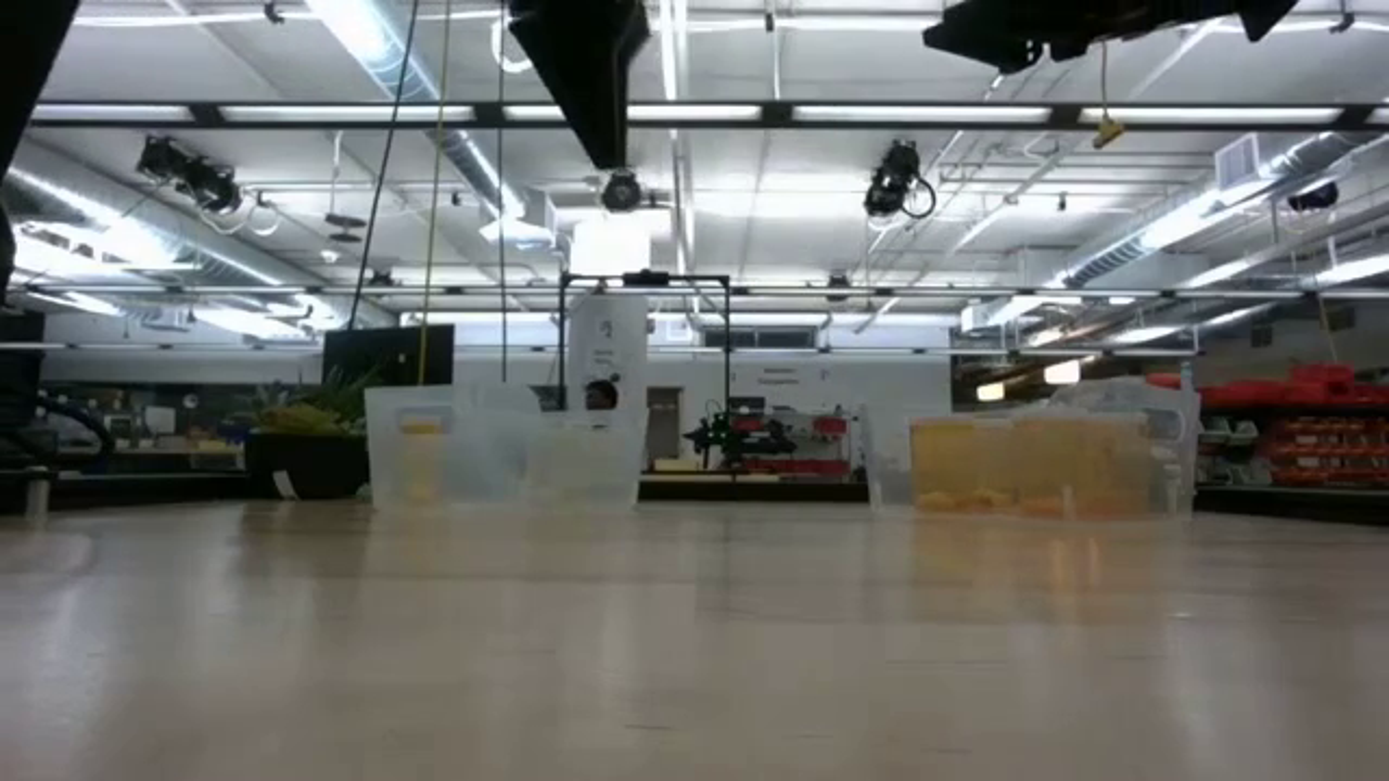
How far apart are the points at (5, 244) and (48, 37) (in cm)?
11.4
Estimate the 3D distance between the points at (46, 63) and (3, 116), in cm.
3.6
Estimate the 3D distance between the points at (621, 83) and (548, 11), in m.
0.080
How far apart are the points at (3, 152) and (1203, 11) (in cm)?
71.7
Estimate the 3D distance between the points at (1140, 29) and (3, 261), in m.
0.701
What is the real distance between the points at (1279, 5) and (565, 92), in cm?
44.5
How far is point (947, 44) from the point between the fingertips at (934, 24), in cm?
2.9
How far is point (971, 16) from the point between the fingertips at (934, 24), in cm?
3.3
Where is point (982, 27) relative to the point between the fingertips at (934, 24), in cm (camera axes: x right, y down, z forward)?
2.0, 1.6, -2.9
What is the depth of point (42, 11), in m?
0.375
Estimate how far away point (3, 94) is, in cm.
37.4
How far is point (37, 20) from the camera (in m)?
0.374
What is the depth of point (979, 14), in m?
0.440
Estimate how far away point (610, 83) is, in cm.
34.2
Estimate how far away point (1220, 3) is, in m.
0.451
